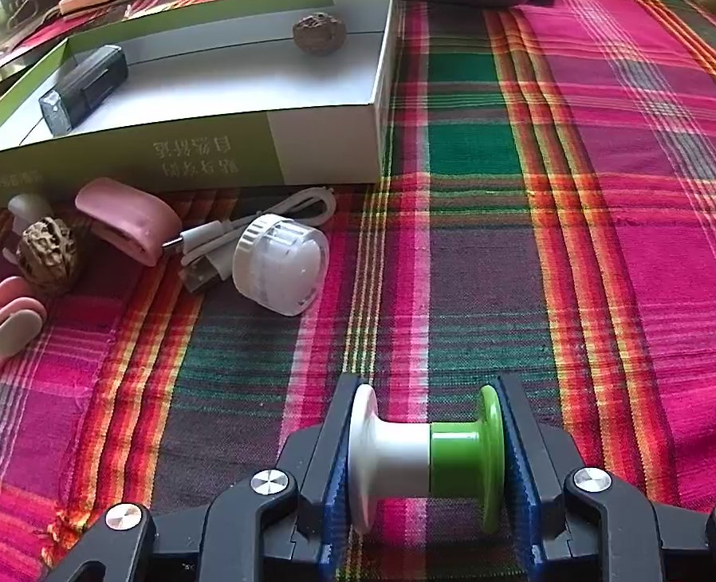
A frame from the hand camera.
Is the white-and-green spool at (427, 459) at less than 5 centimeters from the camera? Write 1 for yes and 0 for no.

0

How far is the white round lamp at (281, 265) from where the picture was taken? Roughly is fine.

13 centimeters

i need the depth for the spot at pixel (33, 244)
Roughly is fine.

15 centimeters

